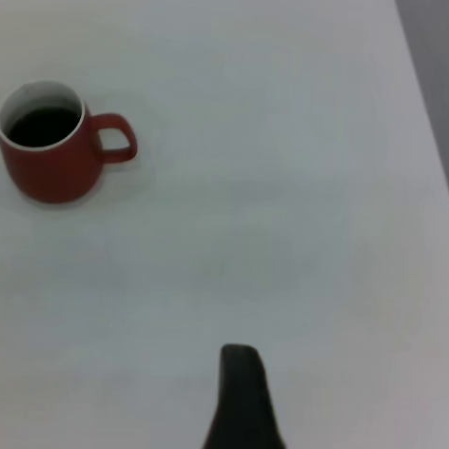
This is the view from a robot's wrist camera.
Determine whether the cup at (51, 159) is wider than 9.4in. No
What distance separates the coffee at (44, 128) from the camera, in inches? Approximately 22.2in
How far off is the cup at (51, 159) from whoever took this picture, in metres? Approximately 0.509m
